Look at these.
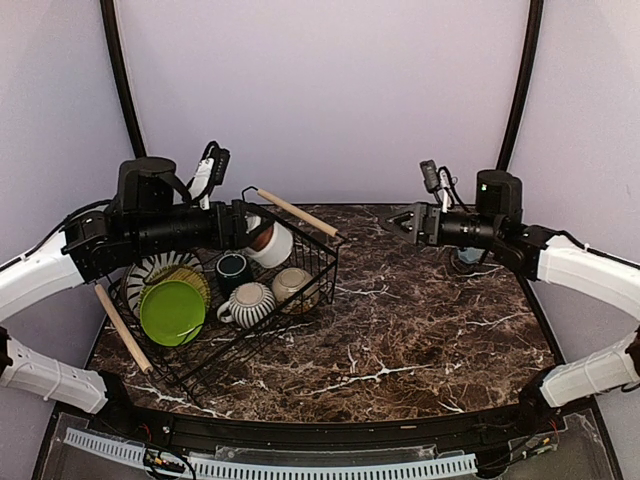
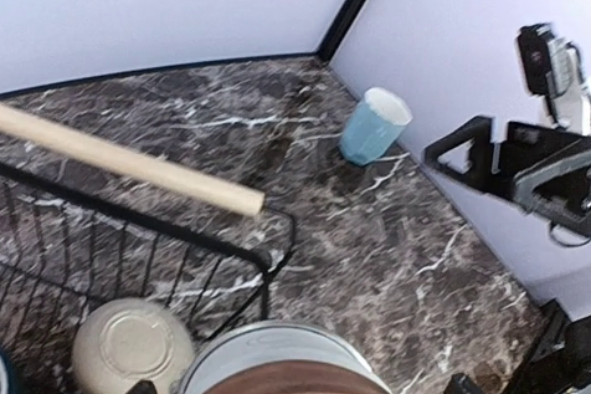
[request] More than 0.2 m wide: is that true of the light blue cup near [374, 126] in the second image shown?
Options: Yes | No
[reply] No
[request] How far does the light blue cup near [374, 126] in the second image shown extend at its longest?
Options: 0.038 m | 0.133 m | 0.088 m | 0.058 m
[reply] 0.133 m
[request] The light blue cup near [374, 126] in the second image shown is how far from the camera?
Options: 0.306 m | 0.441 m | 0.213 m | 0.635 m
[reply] 0.635 m
